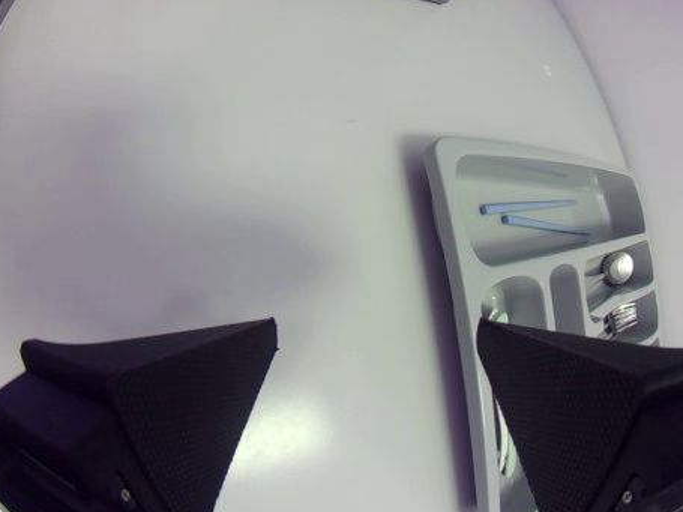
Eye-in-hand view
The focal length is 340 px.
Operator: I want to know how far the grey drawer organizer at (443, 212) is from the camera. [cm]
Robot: The depth is 18.4 centimetres.
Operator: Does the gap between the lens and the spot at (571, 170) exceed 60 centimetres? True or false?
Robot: false
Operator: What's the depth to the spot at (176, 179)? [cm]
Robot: Depth: 15.2 centimetres.
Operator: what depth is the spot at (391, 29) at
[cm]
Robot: Approximately 23.6 centimetres.
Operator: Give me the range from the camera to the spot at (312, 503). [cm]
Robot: I'd estimate 15.1 centimetres.
